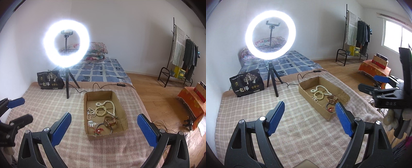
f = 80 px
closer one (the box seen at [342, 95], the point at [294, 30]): point at [294, 30]
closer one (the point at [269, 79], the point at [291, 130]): point at [291, 130]
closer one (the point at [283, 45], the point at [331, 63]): point at [283, 45]
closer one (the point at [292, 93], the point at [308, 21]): point at [292, 93]
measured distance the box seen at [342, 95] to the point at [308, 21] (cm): 172.0
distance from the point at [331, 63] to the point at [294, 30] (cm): 175.8
